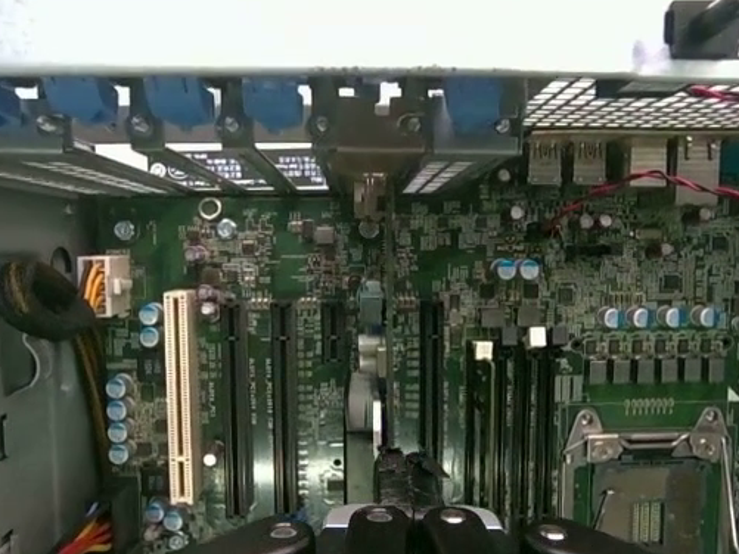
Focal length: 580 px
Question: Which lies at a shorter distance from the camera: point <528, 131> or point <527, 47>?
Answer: Point <527, 47> is in front.

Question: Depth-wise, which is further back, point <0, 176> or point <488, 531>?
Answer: Point <0, 176> is farther.

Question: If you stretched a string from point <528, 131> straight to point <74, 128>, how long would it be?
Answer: 149 millimetres or so.

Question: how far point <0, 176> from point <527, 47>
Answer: Roughly 150 millimetres in a straight line.

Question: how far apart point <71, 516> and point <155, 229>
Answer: Somewhere around 117 millimetres.

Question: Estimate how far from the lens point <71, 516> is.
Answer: 223 millimetres or so.

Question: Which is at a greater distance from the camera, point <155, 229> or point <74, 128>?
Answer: Point <155, 229> is the more distant one.

